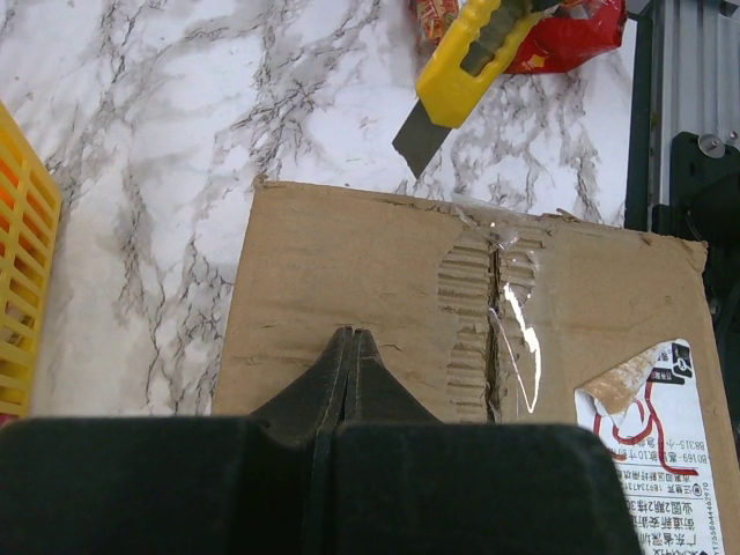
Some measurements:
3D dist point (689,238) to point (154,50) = 0.515 m
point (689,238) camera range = 0.414 m
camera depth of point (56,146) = 0.356 m
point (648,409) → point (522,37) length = 0.135 m
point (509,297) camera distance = 0.168 m
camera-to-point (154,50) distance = 0.398 m
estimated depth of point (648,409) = 0.164 m
